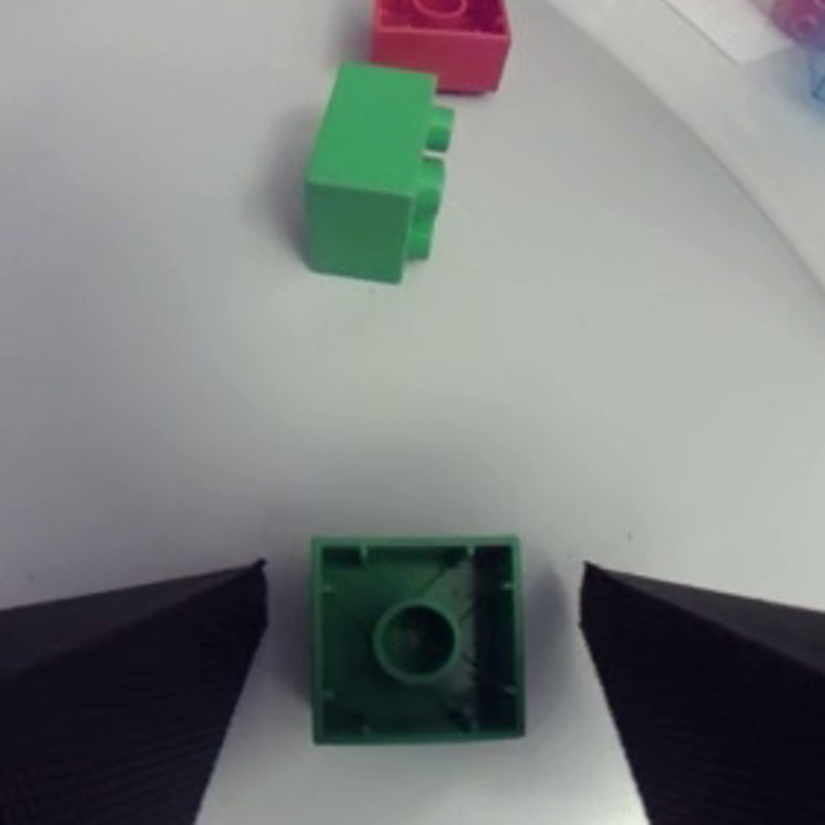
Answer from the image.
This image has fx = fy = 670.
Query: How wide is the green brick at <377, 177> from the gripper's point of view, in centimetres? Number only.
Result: 2.3
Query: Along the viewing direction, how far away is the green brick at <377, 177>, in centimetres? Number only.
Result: 10.9
